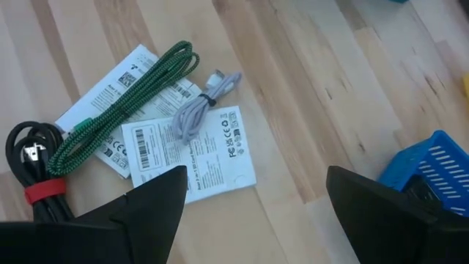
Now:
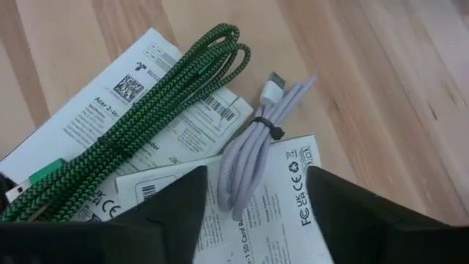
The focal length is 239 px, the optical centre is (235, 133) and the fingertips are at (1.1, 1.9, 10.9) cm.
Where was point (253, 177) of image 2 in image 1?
[196, 125]
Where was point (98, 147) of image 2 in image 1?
[111, 109]
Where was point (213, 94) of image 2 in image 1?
[177, 82]
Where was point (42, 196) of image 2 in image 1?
[79, 136]
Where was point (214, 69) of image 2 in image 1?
[177, 67]
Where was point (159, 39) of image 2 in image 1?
[145, 50]
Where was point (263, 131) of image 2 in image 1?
[203, 101]
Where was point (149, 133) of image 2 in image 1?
[139, 103]
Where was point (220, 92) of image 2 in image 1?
[182, 81]
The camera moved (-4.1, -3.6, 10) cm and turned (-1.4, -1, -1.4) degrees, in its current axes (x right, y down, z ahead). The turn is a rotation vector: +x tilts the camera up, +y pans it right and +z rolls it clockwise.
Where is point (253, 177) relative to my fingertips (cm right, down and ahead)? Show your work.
Match in image 1: (196, 125)
Lens distortion: small
Corrected for the turn = (196, 125) rotated by (1.4, 1, 1.4) degrees = (201, 118)
Shift in y = 118 - 177 = -59 px
Pixels from centre = 118 - 133 = -15 px
Depth = (focal length · move down - pixels from centre · move ahead) / shift = (239 · (-3.6) - (-15) · 10) / (-59) = (-860.4 - (-150)) / (-59) = -710.4 / (-59) = 12.0 cm
Right of the camera = (x - centre x) · depth / focal length = (253 - 235) · 12.0 / 239 = 0.9 cm
Down from the camera = (y - centre y) · depth / focal length = (177 - 133) · 12.0 / 239 = 2.2 cm
Offset = (right, down, depth) - fingertips = (0.9, 2.2, 12.0) - (1.1, 1.9, 10.9) = (-0.2, 0.3, 1.1) cm
Between the fingers? maybe
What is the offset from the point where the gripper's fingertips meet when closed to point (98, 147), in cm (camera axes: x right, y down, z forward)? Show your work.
Match in image 1: (111, 109)
Lens distortion: small
Corrected for the turn = (111, 109) rotated by (1.4, 1, 1.4) degrees = (117, 100)
Shift in y = 100 - 147 = -47 px
Pixels from centre = 100 - 133 = -33 px
Depth = (focal length · move down - pixels from centre · move ahead) / shift = (239 · (-3.6) - (-33) · 10) / (-47) = (-860.4 - (-330)) / (-47) = -530.4 / (-47) = 11.3 cm
Right of the camera = (x - centre x) · depth / focal length = (98 - 235) · 11.3 / 239 = -6.5 cm
Down from the camera = (y - centre y) · depth / focal length = (147 - 133) · 11.3 / 239 = 0.7 cm
Offset = (right, down, depth) - fingertips = (-6.5, 0.7, 11.3) - (1.1, 1.9, 10.9) = (-7.6, -1.2, 0.4) cm
Between the fingers? no
